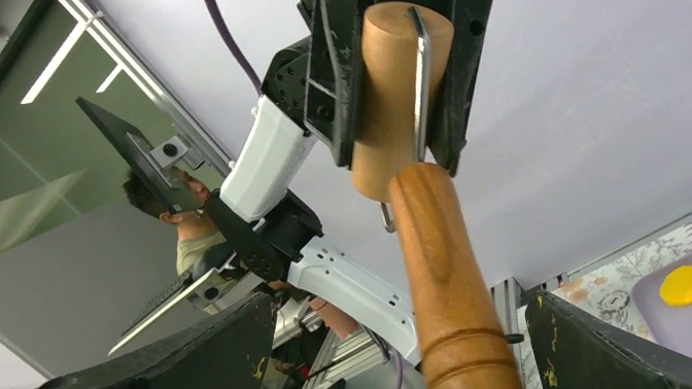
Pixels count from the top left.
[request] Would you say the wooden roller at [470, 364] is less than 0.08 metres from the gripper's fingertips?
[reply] Yes
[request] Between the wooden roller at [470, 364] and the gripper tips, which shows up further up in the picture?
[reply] The gripper tips
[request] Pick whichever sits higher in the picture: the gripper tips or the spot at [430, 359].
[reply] The gripper tips
